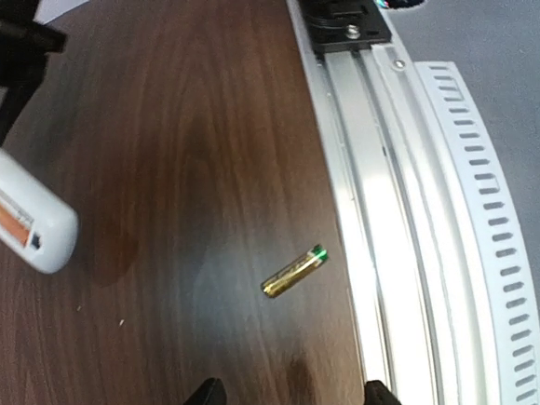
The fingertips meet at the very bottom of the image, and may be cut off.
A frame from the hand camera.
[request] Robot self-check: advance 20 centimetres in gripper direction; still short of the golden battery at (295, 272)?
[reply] no
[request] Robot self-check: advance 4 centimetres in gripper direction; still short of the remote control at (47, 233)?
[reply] yes
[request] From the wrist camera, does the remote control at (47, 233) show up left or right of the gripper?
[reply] left
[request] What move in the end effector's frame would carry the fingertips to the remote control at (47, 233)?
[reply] left by 13.4 centimetres; up by 3.1 centimetres; forward by 5.9 centimetres
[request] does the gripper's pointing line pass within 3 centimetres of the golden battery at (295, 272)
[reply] yes
